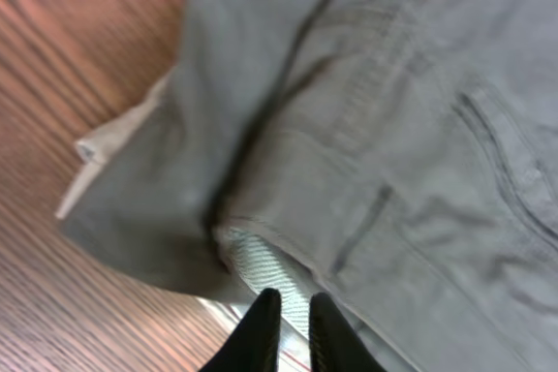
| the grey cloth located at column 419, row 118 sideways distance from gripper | Right 57 mm. |
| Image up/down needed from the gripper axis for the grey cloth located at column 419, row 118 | Up. |
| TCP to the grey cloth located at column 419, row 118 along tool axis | 84 mm. |
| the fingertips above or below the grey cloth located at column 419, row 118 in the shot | Below. |
